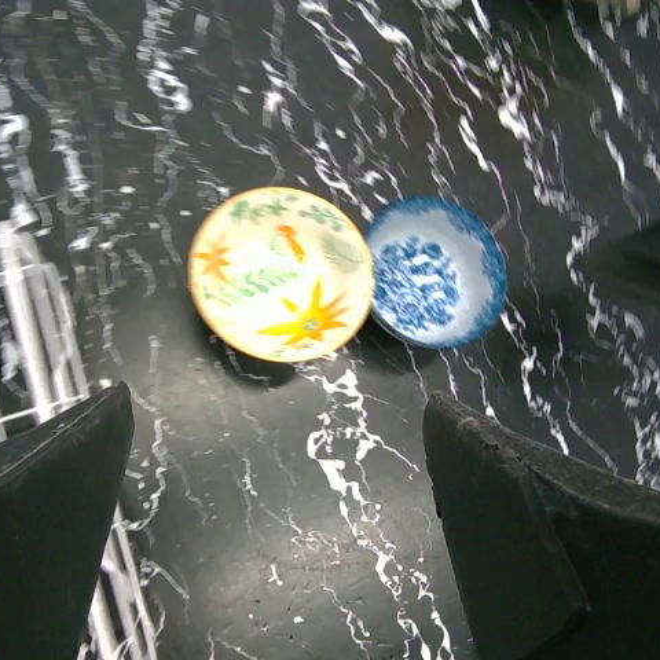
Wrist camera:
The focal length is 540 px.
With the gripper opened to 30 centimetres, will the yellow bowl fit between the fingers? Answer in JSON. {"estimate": true}
